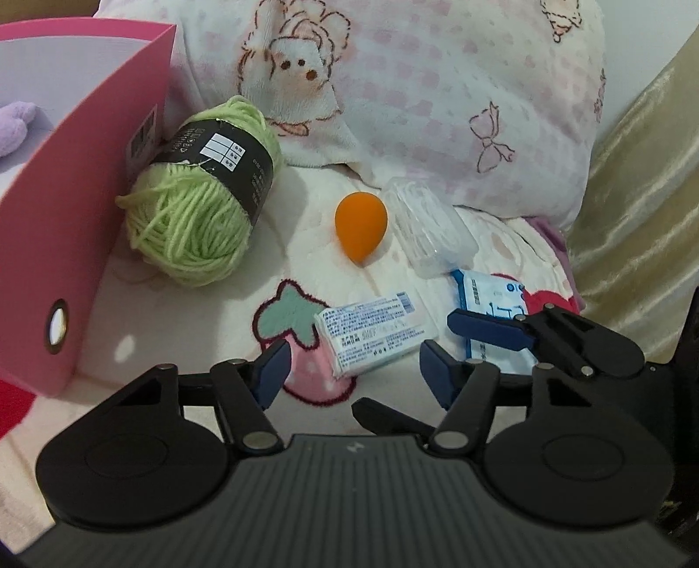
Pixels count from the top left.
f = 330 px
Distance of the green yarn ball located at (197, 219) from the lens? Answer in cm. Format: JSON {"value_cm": 12}
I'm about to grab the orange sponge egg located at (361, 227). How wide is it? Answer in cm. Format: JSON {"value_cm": 4}
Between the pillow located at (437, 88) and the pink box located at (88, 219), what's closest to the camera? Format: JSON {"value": "pink box"}
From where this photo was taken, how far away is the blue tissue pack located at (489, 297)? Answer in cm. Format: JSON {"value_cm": 24}
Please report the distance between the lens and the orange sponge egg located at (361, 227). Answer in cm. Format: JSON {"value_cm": 21}
